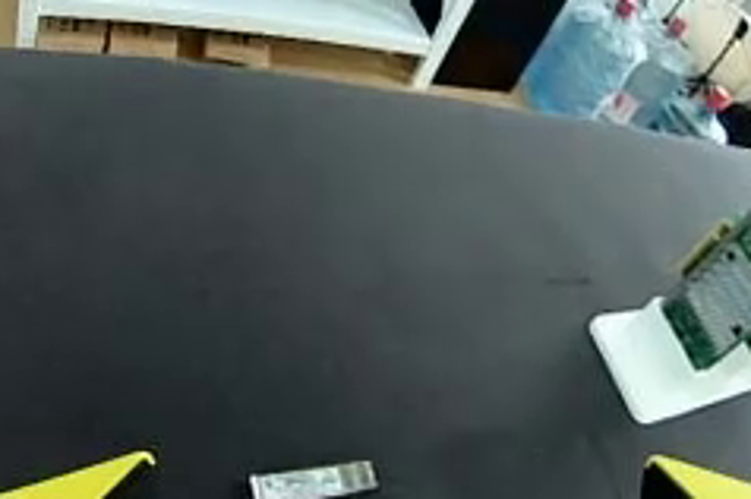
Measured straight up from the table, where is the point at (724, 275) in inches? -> Its height is 3.4 inches.
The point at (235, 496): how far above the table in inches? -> Its height is 0.0 inches.
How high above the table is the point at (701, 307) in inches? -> Its height is 2.4 inches.
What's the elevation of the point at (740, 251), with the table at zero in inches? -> It's 4.1 inches up.
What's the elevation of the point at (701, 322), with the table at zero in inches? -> Its height is 2.1 inches.
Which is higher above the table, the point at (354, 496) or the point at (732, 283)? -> The point at (732, 283) is higher.
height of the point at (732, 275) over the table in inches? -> Its height is 3.6 inches.
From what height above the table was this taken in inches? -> The camera is at 10.6 inches.
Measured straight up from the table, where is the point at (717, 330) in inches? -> It's 2.4 inches up.
